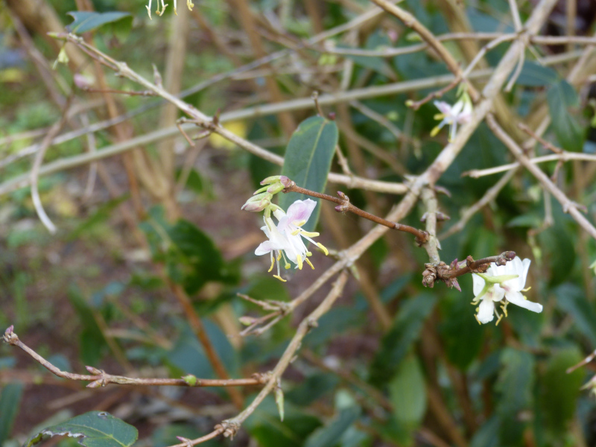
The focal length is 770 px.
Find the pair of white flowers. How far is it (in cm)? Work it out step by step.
Position in the image: (289, 236)
Edges: (275, 277), (301, 200)
Span in the image = √((301 - 275)² + (277 - 200)²) = 81 px
True span ≈ 2.3 cm
Distance from the camera = focal length × true span / span in the image = 770 × 2.3 / 81 = 21.9 cm
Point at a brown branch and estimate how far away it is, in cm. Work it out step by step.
Position in the image: (357, 211)
Edges: (287, 183), (428, 238)
Span in the image = √((428 - 287)² + (238 - 183)²) = 151 px
True span ≈ 4.2 cm
Distance from the camera = focal length × true span / span in the image = 770 × 4.2 / 151 = 21.4 cm
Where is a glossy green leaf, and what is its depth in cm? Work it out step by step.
Position in the image: (309, 161)
Edges: (305, 228), (318, 116)
Span in the image = √((318 - 305)² + (228 - 116)²) = 113 px
True span ≈ 3.9 cm
Distance from the camera = focal length × true span / span in the image = 770 × 3.9 / 113 = 26.6 cm
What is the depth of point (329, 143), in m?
0.269
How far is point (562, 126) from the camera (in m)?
0.334
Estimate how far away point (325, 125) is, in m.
0.277
